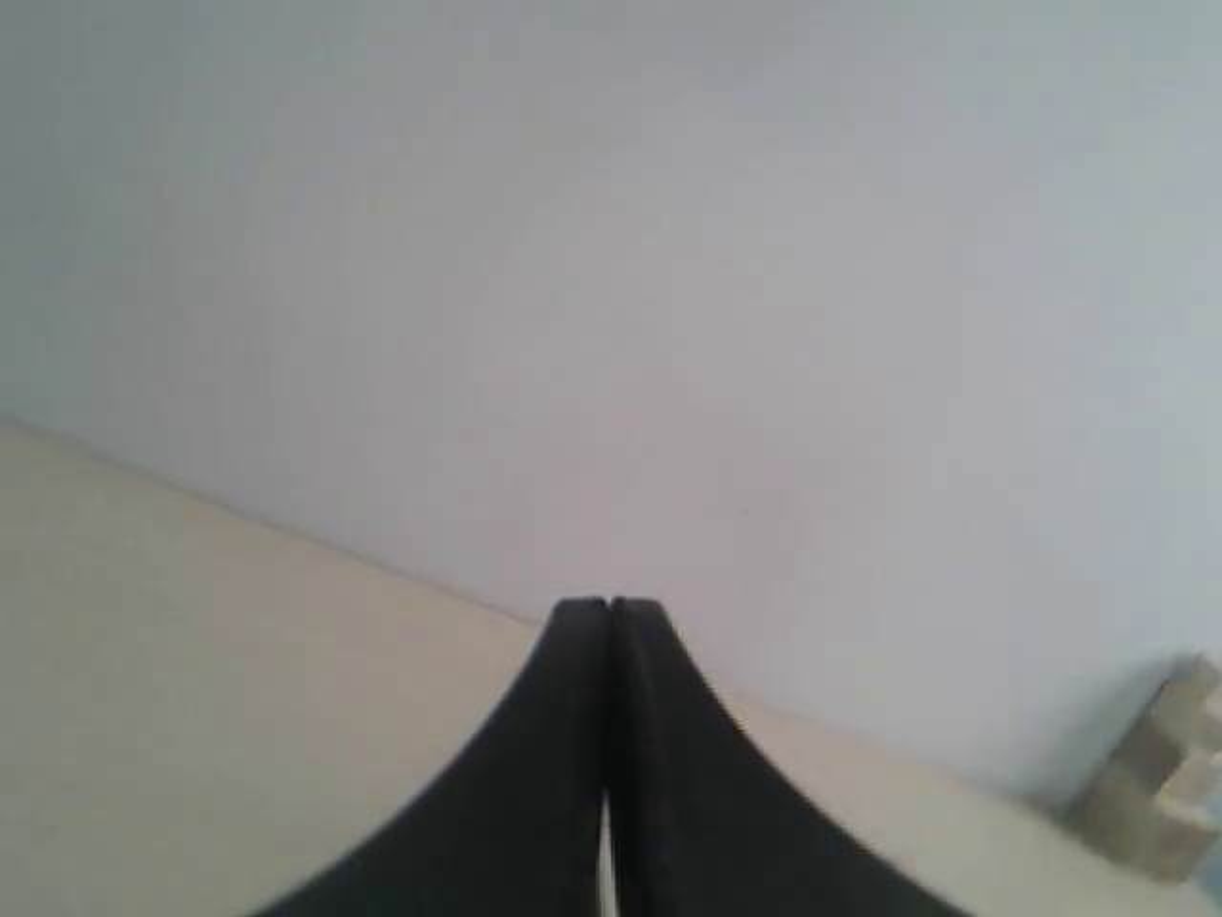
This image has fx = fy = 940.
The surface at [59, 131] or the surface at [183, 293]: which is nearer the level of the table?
surface at [183, 293]
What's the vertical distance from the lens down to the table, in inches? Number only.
14.0
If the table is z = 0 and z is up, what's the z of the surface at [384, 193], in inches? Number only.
10.4
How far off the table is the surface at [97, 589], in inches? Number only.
0.0
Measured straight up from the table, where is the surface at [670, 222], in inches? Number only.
13.5
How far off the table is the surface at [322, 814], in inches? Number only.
0.0
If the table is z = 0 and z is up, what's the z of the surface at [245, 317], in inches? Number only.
5.7
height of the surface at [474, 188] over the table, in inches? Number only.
11.7
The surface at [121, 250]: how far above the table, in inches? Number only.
5.9
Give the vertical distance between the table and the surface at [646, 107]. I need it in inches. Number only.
15.7
